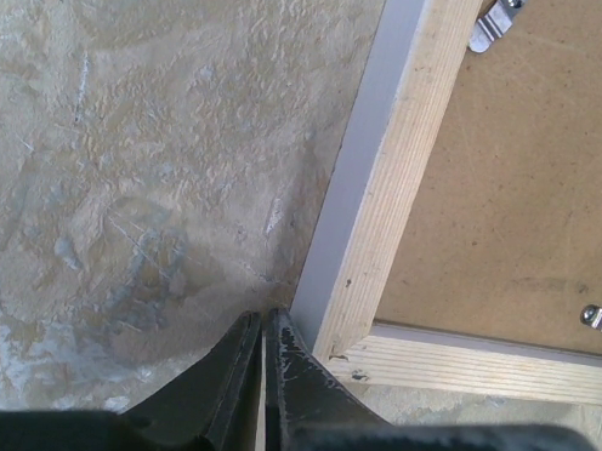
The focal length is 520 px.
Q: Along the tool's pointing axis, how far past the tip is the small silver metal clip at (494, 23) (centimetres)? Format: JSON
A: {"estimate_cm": 5.1}
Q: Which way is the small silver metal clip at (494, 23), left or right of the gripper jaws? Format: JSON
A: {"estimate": "right"}
